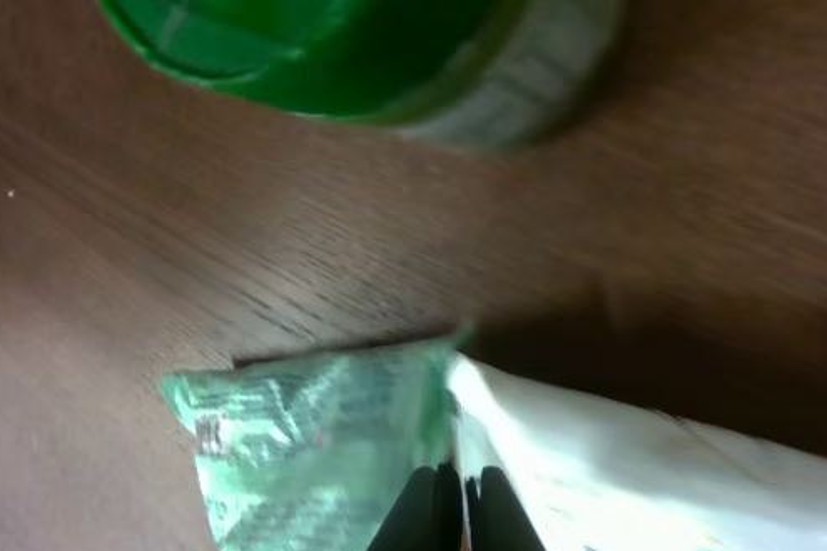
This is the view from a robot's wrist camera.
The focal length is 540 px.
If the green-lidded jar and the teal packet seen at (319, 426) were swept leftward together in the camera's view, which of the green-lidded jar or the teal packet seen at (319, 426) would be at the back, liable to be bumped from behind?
the green-lidded jar
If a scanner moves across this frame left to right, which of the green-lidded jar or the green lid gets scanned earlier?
the green lid
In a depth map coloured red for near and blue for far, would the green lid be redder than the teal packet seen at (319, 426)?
yes
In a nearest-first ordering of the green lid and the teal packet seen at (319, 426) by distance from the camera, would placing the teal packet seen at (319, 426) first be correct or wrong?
wrong
